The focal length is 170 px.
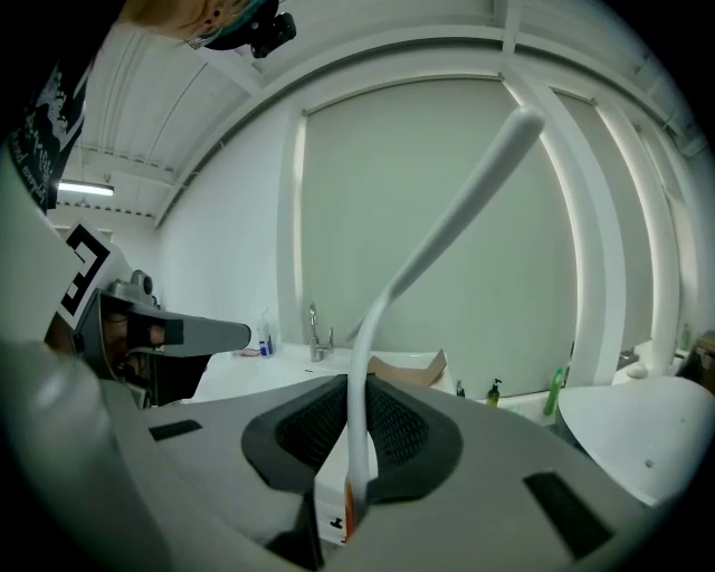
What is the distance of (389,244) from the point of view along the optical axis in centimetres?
82.6

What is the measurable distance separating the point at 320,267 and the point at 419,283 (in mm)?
549

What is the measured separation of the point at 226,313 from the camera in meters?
1.002

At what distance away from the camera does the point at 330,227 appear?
0.930 metres

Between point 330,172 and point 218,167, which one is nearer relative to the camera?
point 330,172

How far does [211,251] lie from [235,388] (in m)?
1.188

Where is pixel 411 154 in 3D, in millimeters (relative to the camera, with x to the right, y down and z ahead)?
(291, -730, 770)

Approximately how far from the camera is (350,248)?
89.3 centimetres

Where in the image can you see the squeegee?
(447, 225)

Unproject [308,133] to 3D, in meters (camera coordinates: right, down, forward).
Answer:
(-0.377, -1.159, 0.987)

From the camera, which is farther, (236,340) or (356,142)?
(356,142)

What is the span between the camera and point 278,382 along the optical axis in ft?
1.660

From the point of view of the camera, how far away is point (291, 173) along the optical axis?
908 mm

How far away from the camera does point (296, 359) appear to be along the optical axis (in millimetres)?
689

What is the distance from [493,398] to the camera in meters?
0.626

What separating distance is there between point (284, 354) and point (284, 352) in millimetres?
21

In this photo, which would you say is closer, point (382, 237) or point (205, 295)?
point (382, 237)

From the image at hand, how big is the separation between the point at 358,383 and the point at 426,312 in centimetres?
75.9
